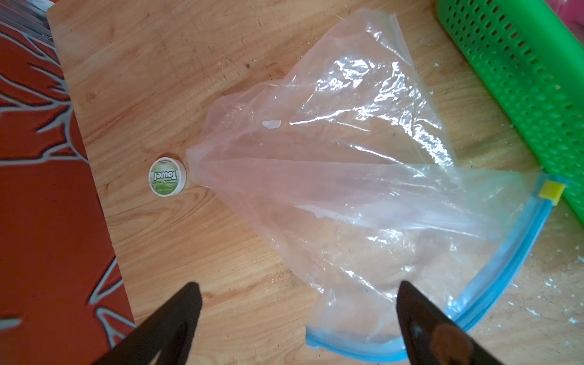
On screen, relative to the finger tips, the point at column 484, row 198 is higher.
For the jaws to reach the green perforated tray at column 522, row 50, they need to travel 0.162 m right, 0.098 m up and 0.105 m forward.
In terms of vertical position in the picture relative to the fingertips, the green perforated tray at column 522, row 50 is further up.
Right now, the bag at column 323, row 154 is 0.159 m from the gripper tips.
